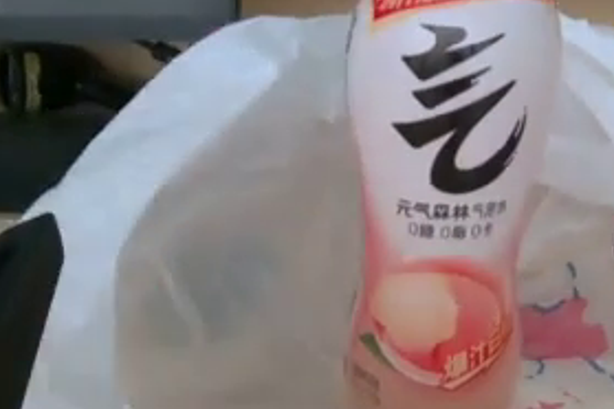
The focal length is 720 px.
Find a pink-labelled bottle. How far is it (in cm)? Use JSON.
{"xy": [454, 36], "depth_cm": 19.6}
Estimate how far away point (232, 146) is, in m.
0.207
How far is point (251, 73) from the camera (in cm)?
20.2
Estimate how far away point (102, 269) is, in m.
0.167
